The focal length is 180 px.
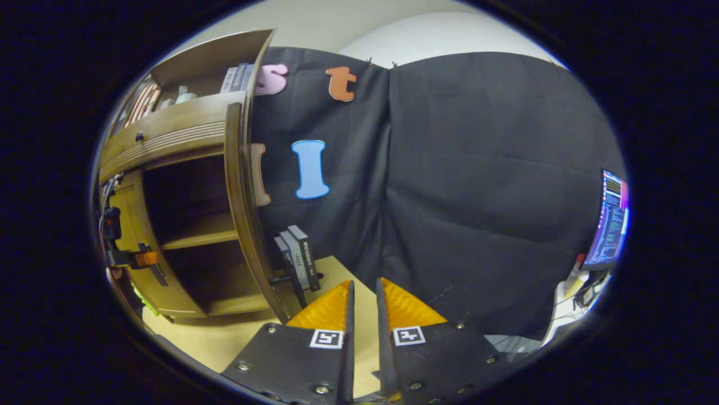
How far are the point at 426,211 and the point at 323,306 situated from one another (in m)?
0.781

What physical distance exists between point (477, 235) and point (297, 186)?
801 mm

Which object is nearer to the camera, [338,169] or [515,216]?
[515,216]

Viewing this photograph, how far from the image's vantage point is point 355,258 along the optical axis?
980 mm

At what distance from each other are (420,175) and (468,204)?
28.0 cm

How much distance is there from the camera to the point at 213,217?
513mm

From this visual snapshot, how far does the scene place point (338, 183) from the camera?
0.866 metres

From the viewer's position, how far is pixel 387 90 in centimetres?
89.5

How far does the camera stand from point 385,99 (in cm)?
89.6

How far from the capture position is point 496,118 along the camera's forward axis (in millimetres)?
469

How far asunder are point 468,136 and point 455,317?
0.963m

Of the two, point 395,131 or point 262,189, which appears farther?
point 395,131

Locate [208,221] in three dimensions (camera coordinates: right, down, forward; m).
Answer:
(-0.548, 0.059, 0.471)

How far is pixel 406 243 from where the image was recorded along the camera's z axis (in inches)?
35.65

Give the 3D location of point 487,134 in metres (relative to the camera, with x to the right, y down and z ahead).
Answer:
(0.494, -0.322, 0.521)

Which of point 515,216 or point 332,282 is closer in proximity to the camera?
point 515,216

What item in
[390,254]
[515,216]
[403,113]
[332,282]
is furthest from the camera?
[390,254]

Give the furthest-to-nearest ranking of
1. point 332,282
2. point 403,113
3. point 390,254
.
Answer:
point 390,254 → point 403,113 → point 332,282

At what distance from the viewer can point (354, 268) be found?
3.267 ft

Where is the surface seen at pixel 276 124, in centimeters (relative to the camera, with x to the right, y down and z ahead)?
(-37.4, -41.6, 65.8)

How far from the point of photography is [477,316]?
0.560 m

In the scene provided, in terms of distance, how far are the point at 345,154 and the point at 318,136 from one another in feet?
0.567

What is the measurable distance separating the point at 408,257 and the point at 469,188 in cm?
52.2
